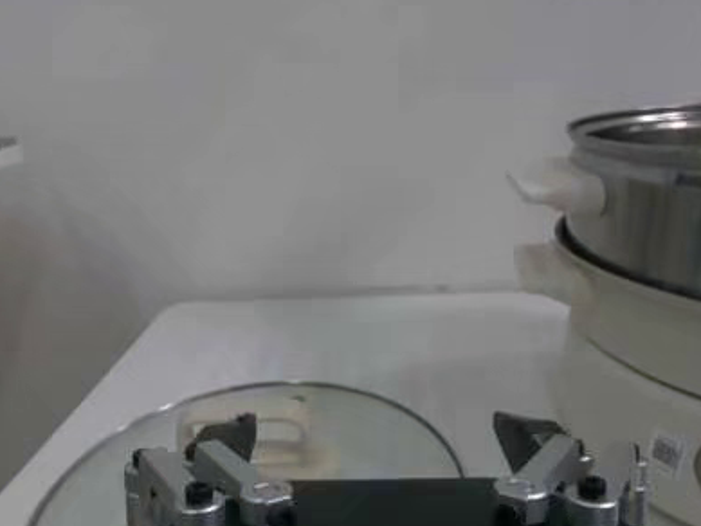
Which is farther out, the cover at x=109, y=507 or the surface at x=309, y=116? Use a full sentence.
Given the cover at x=109, y=507 and the surface at x=309, y=116, the farther one from the lens is the surface at x=309, y=116.
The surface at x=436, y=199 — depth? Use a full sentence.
The distance from the camera to the surface at x=436, y=199 is 68.7 centimeters.
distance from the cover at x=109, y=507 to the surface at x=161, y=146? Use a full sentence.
The distance of the cover at x=109, y=507 from the surface at x=161, y=146 is about 43.1 centimeters.
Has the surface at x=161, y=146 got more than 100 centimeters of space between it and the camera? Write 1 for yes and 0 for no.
0
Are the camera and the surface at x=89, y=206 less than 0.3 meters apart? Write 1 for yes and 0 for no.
0
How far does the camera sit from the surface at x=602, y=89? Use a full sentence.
From the lens, the surface at x=602, y=89 is about 63.7 centimeters away.
